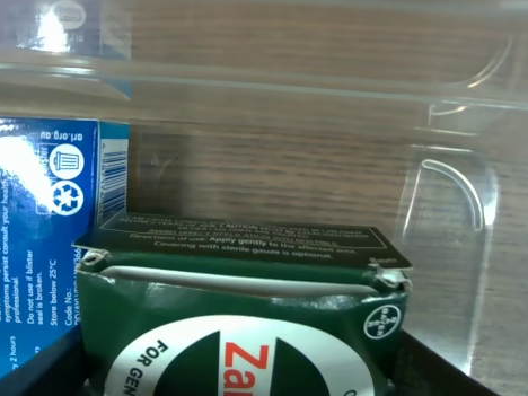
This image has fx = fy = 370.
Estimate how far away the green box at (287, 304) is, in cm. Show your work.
True span ~ 6.1 cm
Edges: (80, 304), (405, 304)
Apparent span = 405 - 80 = 325 px
Distance = focal length * true span / apparent span = 370 * 6.1 / 325 = 6.9 cm
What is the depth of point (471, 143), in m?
0.12
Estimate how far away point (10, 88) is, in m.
0.13
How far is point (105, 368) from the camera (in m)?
0.07
